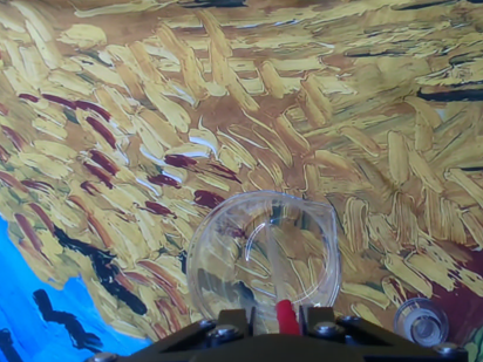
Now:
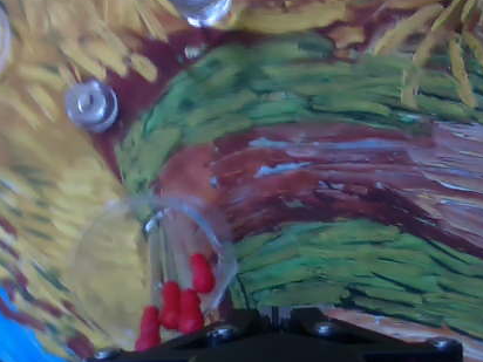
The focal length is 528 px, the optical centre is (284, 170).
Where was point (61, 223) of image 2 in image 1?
out of view
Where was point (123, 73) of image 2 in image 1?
[451, 288]
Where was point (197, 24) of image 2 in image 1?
out of view
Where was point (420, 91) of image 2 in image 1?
out of view
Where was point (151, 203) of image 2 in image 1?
out of view
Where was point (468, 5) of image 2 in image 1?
out of view
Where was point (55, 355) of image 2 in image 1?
out of view
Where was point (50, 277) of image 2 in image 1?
out of view
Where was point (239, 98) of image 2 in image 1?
out of view
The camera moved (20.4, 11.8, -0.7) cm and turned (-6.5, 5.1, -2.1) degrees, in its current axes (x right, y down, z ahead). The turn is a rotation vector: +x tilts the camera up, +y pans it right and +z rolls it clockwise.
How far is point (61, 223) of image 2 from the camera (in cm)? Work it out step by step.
In image 1: out of view, so can't triangulate
Estimated depth ≈ 40.3 cm
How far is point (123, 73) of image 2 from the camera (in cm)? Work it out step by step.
In image 1: (451, 288)
Lens distortion: small
With the camera's turn undone = (451, 288) rotated by (6.5, -5.1, 2.1) degrees = (395, 229)
Shift in x = 395 - 123 = 272 px
Pixels from centre = 395 - 284 = 111 px
Depth = (focal length * move right - pixels from centre * move ahead) / shift = (528 * 20.4 - 111 * (-0.7)) / 272 = (10771.2 - (-77.7)) / 272 = 10848.9 / 272 = 39.9 cm
